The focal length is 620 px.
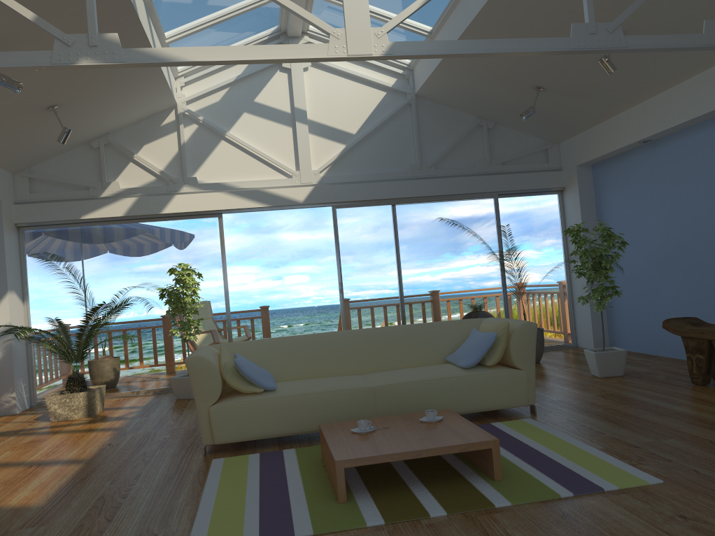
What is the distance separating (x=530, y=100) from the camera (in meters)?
6.76

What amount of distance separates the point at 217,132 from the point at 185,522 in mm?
5201

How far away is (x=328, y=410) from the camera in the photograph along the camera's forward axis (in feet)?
13.4

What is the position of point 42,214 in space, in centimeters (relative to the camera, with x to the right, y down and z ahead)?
(-343, -58, 676)

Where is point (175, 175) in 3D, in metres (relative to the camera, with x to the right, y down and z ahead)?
(-2.07, -1.06, 7.09)

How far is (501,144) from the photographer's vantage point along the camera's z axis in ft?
25.3

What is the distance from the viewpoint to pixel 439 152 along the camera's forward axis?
7.58 metres

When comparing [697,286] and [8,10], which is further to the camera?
[697,286]

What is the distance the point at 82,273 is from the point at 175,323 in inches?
54.7

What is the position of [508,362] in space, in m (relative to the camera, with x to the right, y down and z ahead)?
(1.08, 0.68, 4.46)

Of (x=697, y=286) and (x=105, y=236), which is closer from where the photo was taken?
(x=697, y=286)

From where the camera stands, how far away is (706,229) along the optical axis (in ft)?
18.5

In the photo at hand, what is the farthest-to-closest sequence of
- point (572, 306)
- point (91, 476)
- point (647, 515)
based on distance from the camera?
point (572, 306) > point (91, 476) > point (647, 515)

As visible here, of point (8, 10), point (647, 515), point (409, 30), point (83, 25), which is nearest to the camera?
point (647, 515)

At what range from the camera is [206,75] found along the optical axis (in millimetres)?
7189

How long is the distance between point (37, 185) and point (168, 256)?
63.2 inches

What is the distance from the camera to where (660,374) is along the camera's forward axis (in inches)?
215

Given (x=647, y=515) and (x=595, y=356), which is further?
(x=595, y=356)

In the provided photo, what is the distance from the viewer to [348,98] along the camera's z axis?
24.4ft

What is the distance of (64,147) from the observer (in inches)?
266

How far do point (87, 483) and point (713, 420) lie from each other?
12.3 ft

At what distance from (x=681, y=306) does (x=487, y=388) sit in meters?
2.95

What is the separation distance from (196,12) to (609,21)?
146 inches
